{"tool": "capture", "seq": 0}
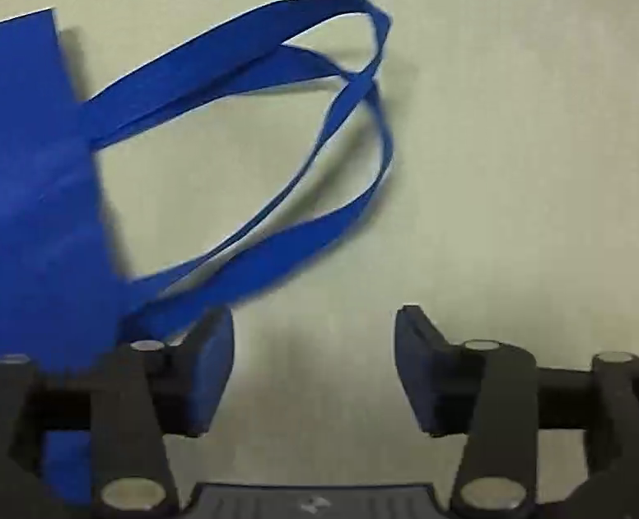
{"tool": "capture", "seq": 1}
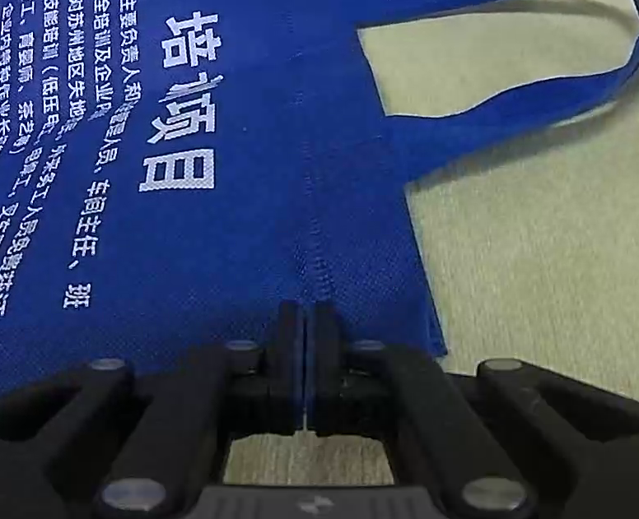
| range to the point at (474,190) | 25.2cm |
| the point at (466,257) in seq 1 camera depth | 23.2cm |
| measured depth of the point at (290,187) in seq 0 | 27.3cm |
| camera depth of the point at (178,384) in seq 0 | 9.6cm |
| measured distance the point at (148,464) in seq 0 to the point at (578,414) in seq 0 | 6.3cm |
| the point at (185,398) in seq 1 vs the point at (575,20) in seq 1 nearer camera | The point at (185,398) in seq 1 |
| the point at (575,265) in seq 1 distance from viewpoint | 22.2cm |
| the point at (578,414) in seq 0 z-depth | 8.9cm |
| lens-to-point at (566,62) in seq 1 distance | 28.7cm |
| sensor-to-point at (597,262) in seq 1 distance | 22.1cm |
